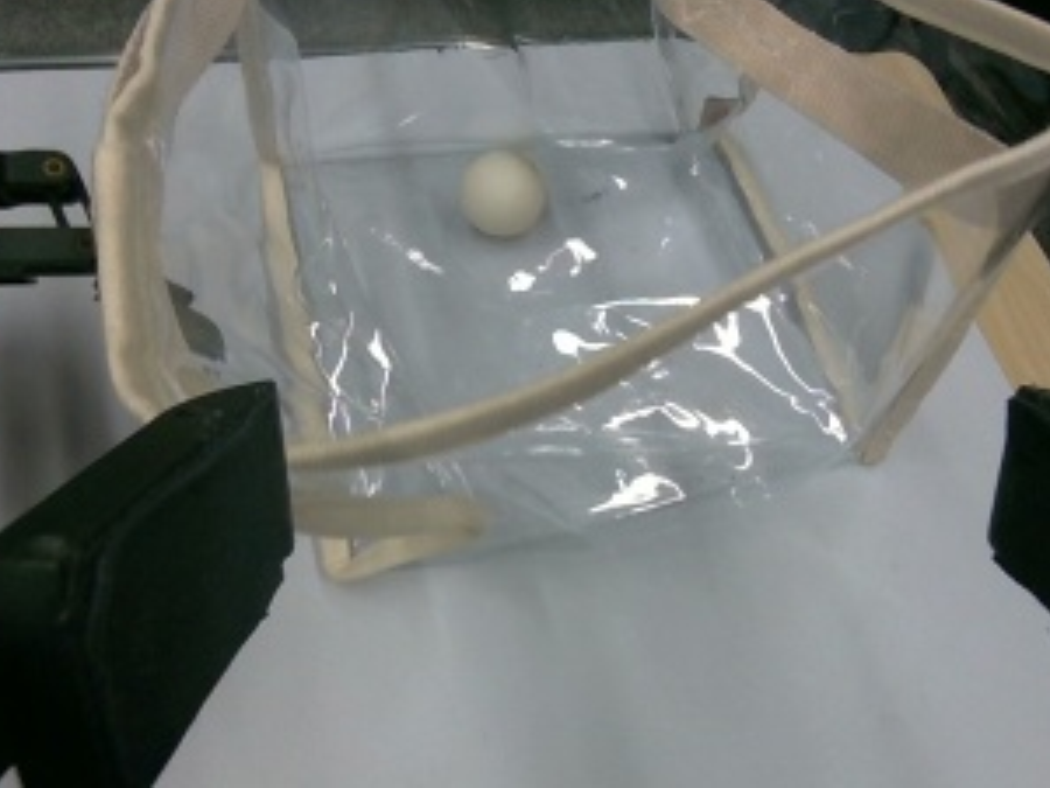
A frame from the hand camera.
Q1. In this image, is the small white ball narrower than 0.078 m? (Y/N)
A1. Y

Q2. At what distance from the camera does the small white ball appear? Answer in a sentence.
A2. The distance from the camera to the small white ball comes out to 0.373 m.

